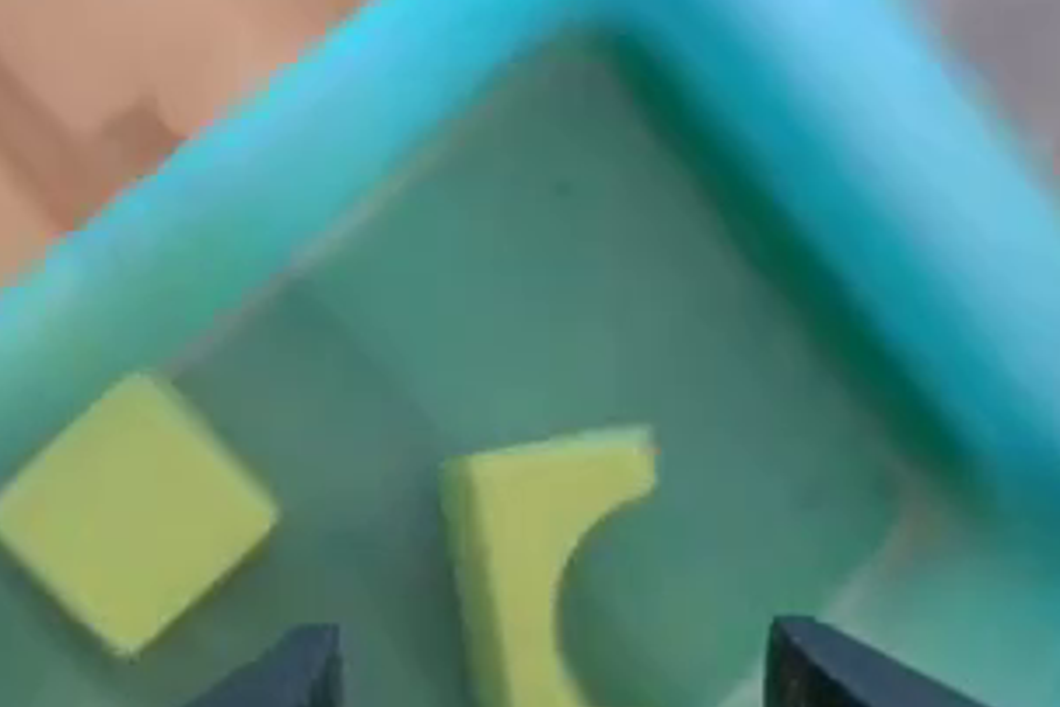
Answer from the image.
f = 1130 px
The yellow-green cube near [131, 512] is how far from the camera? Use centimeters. Somewhere near 16.1 cm.
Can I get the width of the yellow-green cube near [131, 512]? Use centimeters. 3.2 cm
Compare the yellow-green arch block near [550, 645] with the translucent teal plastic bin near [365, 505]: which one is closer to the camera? The yellow-green arch block.
